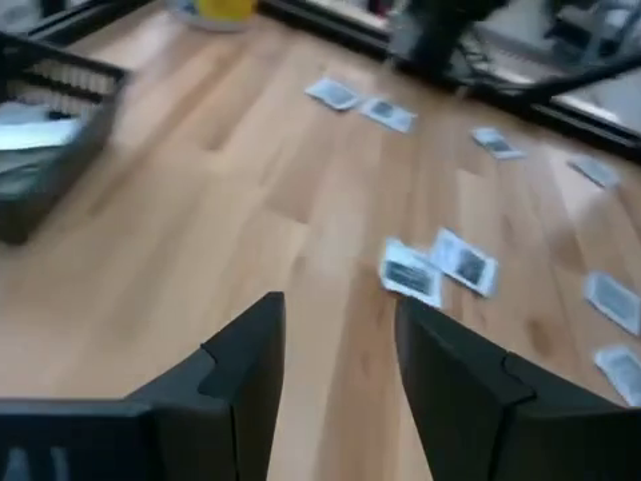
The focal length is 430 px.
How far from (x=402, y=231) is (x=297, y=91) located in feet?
0.718

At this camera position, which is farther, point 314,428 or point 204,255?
point 204,255

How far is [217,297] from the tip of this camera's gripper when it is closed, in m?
0.178

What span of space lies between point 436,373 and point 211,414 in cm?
4.7

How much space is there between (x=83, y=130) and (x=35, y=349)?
5.33 inches

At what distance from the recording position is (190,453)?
0.127 ft

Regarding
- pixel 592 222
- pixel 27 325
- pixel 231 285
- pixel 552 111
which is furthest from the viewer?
pixel 552 111

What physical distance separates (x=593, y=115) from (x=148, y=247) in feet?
2.236

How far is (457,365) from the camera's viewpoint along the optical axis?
0.073m

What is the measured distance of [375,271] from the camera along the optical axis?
329mm

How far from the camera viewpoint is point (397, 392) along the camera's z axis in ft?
0.867

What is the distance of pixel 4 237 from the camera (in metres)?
0.245

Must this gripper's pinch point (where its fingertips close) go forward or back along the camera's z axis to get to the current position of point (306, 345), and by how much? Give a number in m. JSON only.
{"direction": "forward", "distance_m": 0.158}

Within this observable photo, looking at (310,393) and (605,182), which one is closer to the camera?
(310,393)

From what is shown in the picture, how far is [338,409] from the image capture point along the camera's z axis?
9.65 inches

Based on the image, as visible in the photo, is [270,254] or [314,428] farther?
[270,254]

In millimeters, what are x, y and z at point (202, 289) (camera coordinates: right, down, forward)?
(-75, 31, 272)

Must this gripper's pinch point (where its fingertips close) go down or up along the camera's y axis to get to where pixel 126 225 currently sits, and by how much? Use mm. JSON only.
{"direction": "up", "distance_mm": 30}

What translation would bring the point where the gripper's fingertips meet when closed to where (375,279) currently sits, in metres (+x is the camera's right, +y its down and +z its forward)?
(0.034, 0.009, 0.214)

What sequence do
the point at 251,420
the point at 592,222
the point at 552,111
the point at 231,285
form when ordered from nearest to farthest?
the point at 251,420 → the point at 231,285 → the point at 592,222 → the point at 552,111

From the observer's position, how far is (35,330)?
0.223 meters

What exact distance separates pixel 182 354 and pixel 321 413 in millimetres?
84

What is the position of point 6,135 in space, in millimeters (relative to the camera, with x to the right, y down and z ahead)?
(-198, -66, 265)

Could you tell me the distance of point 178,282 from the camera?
0.885 ft

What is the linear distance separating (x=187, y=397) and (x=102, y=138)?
30.7cm

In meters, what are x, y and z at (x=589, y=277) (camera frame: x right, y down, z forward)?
(0.251, 0.034, 0.409)

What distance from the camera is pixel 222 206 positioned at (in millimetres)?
327
